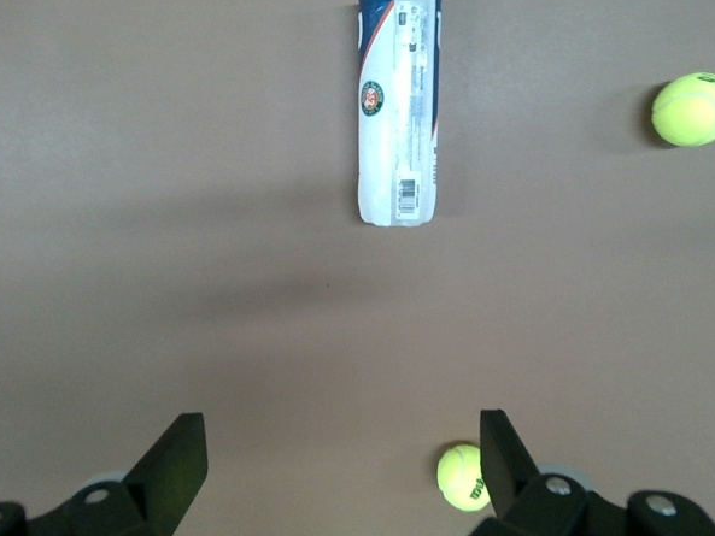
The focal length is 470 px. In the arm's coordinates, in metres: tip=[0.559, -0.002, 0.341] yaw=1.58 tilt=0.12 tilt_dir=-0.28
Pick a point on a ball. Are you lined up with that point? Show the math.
Ball: pixel (697, 107)
Going straight down, the gripper lands at: (371, 231)
Error right in the picture ≈ 0.293 m
Error up in the picture ≈ 0.121 m
Picture right, in the arm's axes = (cos(yaw), sin(yaw)) = (cos(1.58), sin(1.58)) = (-0.009, 1.000)
Picture up, in the arm's axes = (-sin(yaw), cos(yaw)) = (-1.000, -0.009)
Move = error right × picture right + error up × picture up = 0.293 × (-0.009, 1.000) + 0.121 × (-1.000, -0.009) = (-0.124, 0.292) m
New position = tip + move = (0.559, -0.002) + (-0.124, 0.292) = (0.435, 0.290) m
Length of the move = √((-0.124)² + 0.292²) = 0.317 m
Lined up (within 0.02 m)? 0.317 ≥ 0.02, so no
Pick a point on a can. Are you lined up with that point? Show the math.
Can: pixel (399, 17)
Going straight down, the gripper lands at: (371, 231)
Error right in the picture ≈ 0.028 m
Error up in the picture ≈ 0.193 m
Picture right, in the arm's axes = (cos(yaw), sin(yaw)) = (cos(1.58), sin(1.58)) = (-0.009, 1.000)
Picture up, in the arm's axes = (-sin(yaw), cos(yaw)) = (-1.000, -0.009)
Move = error right × picture right + error up × picture up = 0.028 × (-0.009, 1.000) + 0.193 × (-1.000, -0.009) = (-0.193, 0.026) m
New position = tip + move = (0.559, -0.002) + (-0.193, 0.026) = (0.366, 0.024) m
Length of the move = √((-0.193)² + 0.026²) = 0.195 m
Lined up (within 0.02 m)? 0.195 ≥ 0.02, so no
